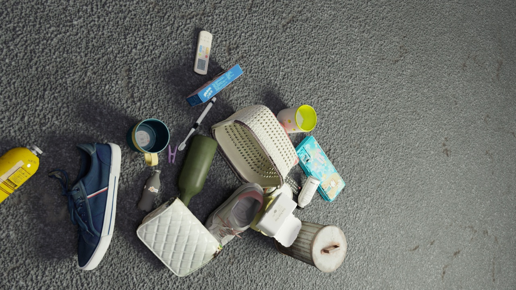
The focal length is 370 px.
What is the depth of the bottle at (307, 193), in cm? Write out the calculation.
Edges: (315, 177), (299, 207)
True span: about 10.9 cm
Apparent span = sqrt((315 - 299)^2 + (207 - 177)^2) = 34 px
Distance = focal length * true span / apparent span = 370 * 10.9 / 34 = 118.6 cm
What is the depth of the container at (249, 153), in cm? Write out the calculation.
Edges: (236, 111), (280, 187)
True span: about 24.7 cm
Apparent span = sqrt((280 - 236)^2 + (187 - 111)^2) = 88 px
Distance = focal length * true span / apparent span = 370 * 24.7 / 88 = 103.9 cm
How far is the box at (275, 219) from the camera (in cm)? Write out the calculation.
Edges: (293, 200), (268, 236)
True span: about 11.7 cm
Apparent span = sqrt((293 - 268)^2 + (236 - 200)^2) = 44 px
Distance = focal length * true span / apparent span = 370 * 11.7 / 44 = 98.4 cm
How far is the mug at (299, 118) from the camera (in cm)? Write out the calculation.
Edges: (276, 118), (317, 118)
True span: about 12.6 cm
Apparent span = 317 - 276 = 41 px
Distance = focal length * true span / apparent span = 370 * 12.6 / 41 = 113.7 cm
